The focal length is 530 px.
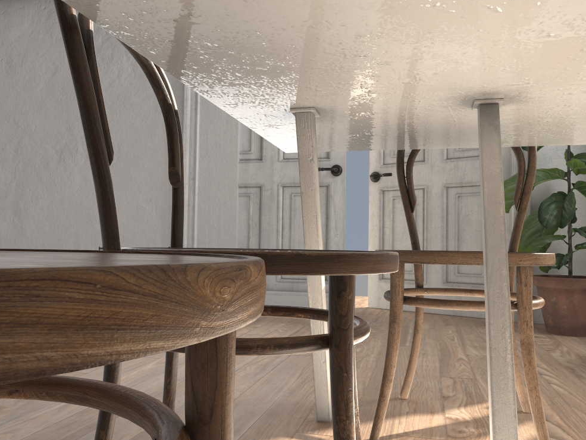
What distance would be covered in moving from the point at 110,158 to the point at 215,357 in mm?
481

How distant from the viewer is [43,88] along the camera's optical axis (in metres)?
4.28

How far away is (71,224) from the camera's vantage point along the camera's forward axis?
164 inches

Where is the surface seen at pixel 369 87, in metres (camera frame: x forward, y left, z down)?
(0.97, -0.14, -0.24)

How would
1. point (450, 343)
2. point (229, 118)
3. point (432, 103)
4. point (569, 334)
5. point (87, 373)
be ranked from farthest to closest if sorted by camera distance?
point (229, 118) > point (569, 334) > point (450, 343) > point (87, 373) > point (432, 103)

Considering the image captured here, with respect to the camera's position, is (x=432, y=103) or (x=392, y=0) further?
(x=432, y=103)

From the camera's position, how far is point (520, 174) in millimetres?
1499

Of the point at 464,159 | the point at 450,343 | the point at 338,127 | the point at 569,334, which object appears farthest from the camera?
the point at 464,159

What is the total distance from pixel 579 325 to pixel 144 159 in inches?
122

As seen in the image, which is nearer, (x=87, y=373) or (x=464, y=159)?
(x=87, y=373)

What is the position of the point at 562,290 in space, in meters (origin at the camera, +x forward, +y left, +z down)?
(2.78, -1.43, 0.37)

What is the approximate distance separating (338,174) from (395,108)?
2.55 metres

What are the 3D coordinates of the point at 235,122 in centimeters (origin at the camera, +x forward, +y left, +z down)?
(386, 42, -71)

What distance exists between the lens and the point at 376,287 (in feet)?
12.9

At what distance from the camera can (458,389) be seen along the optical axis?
170 centimetres

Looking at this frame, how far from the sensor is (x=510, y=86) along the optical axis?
37.3 inches

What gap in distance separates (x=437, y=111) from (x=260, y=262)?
0.95 meters

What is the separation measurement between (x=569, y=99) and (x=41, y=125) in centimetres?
416

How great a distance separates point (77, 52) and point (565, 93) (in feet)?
2.76

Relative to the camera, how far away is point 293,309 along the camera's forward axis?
101cm

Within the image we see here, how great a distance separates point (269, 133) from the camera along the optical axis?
4.52ft

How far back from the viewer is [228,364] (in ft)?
1.13

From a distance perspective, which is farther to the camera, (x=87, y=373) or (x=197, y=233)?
(x=197, y=233)
